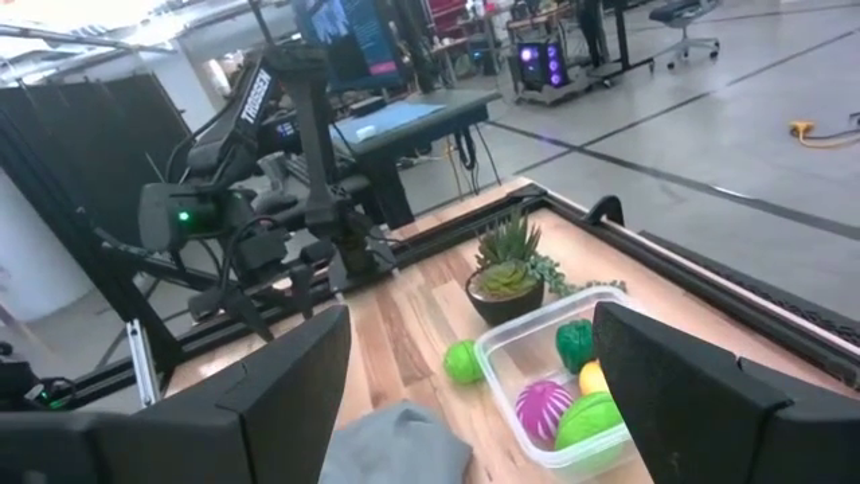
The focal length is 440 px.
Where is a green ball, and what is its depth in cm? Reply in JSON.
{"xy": [461, 365], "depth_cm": 49.2}
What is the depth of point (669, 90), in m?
3.849
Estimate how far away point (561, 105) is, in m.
4.574
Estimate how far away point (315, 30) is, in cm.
129.6
